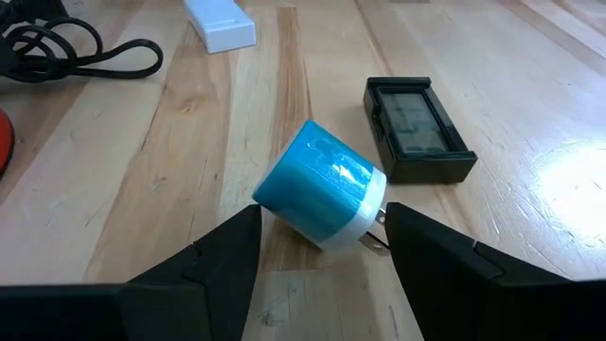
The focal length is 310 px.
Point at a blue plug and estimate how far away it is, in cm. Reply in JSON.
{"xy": [320, 197], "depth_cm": 9.2}
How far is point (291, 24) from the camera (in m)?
0.242
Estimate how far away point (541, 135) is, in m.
0.160
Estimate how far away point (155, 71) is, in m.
0.184
